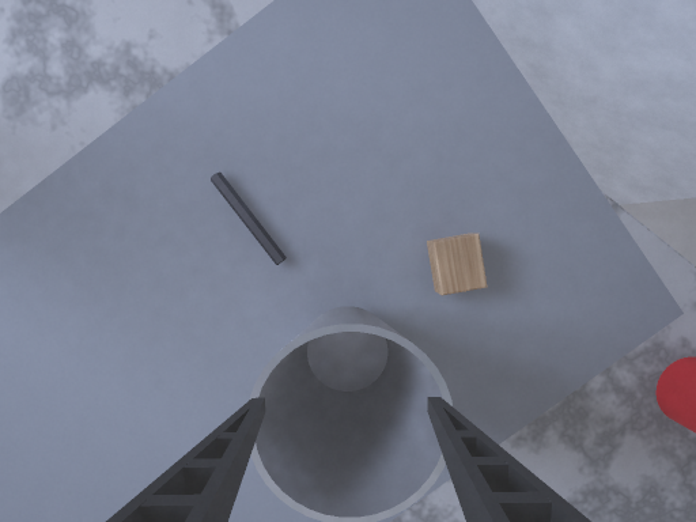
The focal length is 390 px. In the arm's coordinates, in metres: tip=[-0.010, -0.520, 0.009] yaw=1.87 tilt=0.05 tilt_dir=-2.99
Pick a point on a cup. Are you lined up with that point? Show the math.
Cup: at (348, 420)
Where the gripper would land: (344, 331)
Offset right in the image ≈ 0.002 m
Offset up in the image ≈ -0.042 m
Image right, in the arm's axes = (cos(yaw), sin(yaw)) = (cos(1.87), sin(1.87)) = (-0.295, 0.956)
Image up, in the arm's axes = (-sin(yaw), cos(yaw)) = (-0.956, -0.295)
Move = offset right × image right + offset up × image up = 0.002 × (-0.295, 0.956) + (-0.042) × (-0.956, -0.295) = (0.040, 0.014) m
Goal = tip + move = (-0.010, -0.520) + (0.040, 0.014) = (0.030, -0.506) m
Length of the move = √(0.040² + 0.014²) = 0.042 m
Lined up (within 0.02 m)? 0.042 ≥ 0.02, so no
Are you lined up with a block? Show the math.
Block: at (457, 264)
Where the gripper would land: (344, 331)
Offset right in the image ≈ 0.063 m
Offset up in the image ≈ 0.041 m
Image right, in the arm's axes = (cos(yaw), sin(yaw)) = (cos(1.87), sin(1.87)) = (-0.295, 0.956)
Image up, in the arm's axes = (-sin(yaw), cos(yaw)) = (-0.956, -0.295)
Move = offset right × image right + offset up × image up = 0.063 × (-0.295, 0.956) + 0.041 × (-0.956, -0.295) = (-0.058, 0.048) m
Goal = tip + move = (-0.010, -0.520) + (-0.058, 0.048) = (-0.068, -0.472) m
Length of the move = √((-0.058)² + 0.048²) = 0.075 m
Lined up (within 0.02 m)? 0.075 ≥ 0.02, so no
